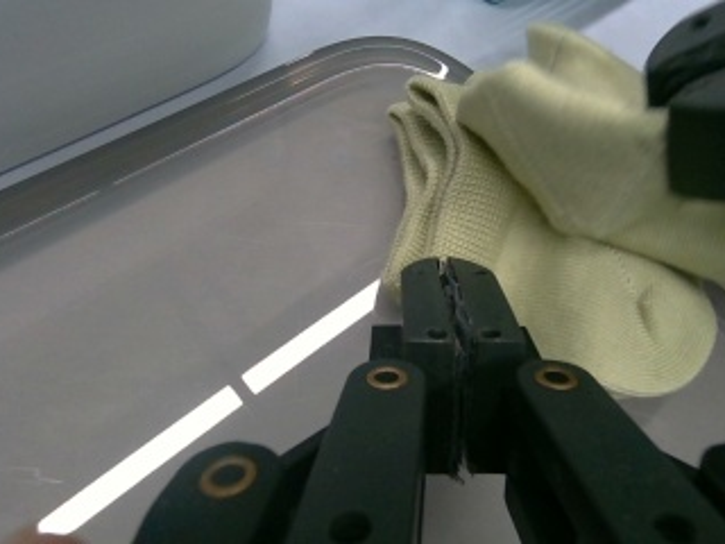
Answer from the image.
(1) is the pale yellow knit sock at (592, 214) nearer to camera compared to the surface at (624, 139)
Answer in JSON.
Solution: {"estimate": false}
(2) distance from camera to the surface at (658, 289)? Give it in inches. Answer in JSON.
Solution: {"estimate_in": 4.3}
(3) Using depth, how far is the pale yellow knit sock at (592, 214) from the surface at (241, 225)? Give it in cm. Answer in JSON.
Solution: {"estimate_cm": 8.7}
